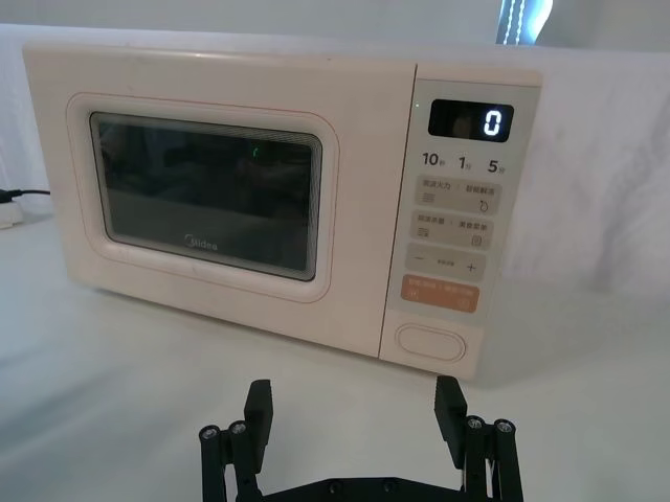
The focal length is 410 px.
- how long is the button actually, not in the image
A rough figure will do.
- 0.06 metres
